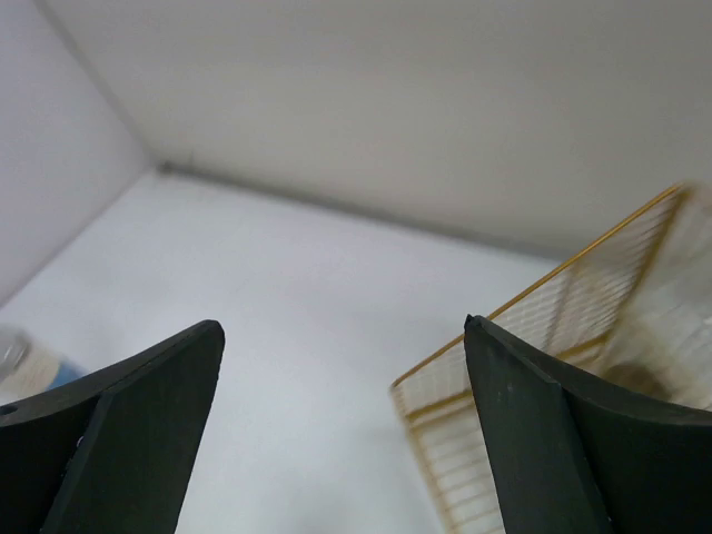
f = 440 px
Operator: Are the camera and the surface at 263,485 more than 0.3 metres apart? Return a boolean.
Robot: True
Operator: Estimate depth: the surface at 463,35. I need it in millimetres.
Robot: 410
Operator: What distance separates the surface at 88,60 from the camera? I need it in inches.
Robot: 27.7
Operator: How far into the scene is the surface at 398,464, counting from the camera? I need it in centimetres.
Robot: 43.4
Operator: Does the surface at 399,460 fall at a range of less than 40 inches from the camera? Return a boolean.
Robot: True
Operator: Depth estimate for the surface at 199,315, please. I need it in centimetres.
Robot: 60.5
